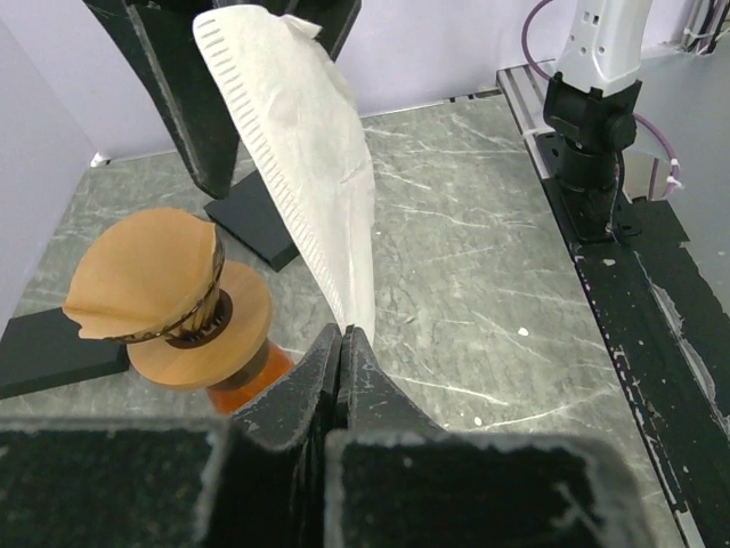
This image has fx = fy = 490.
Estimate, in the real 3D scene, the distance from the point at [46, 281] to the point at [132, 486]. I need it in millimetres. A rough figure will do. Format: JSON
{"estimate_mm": 772}

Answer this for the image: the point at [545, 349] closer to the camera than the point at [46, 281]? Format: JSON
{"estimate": true}

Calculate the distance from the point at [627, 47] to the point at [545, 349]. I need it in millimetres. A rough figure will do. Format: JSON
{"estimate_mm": 292}

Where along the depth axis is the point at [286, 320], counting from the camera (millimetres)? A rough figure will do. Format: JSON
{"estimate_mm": 562}

